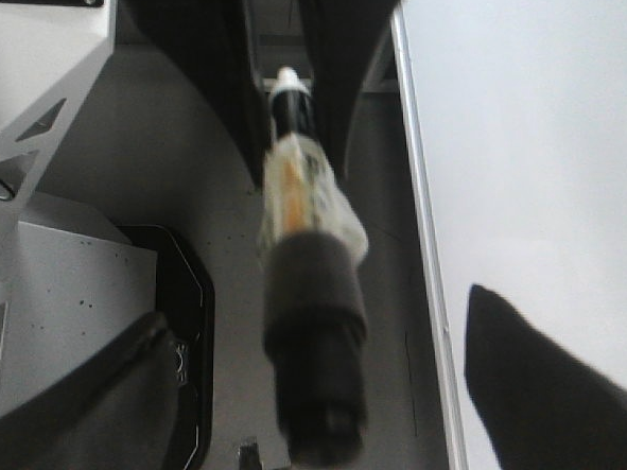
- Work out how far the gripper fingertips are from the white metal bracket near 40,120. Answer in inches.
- Approximately 16.3 in.
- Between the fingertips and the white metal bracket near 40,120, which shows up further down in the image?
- The fingertips.
